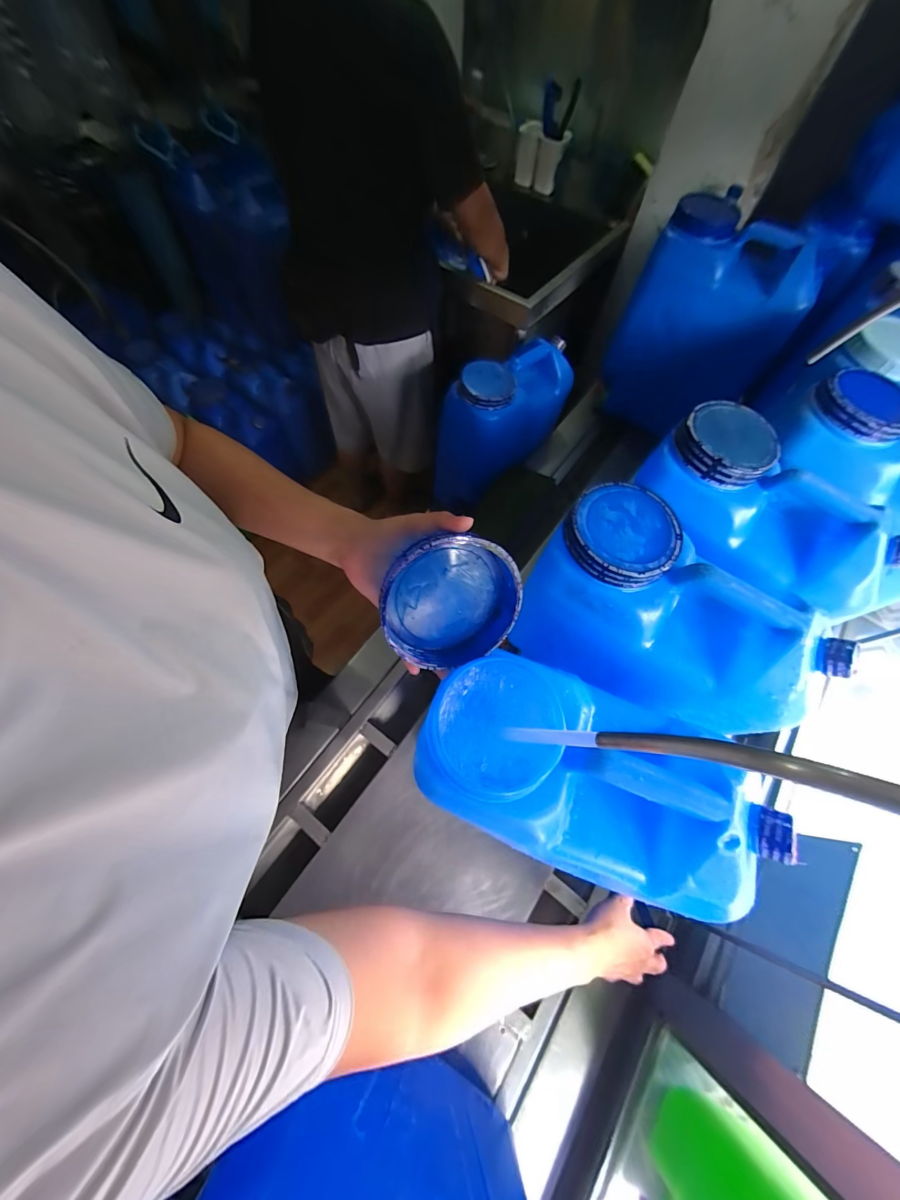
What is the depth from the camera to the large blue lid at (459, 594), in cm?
33.9
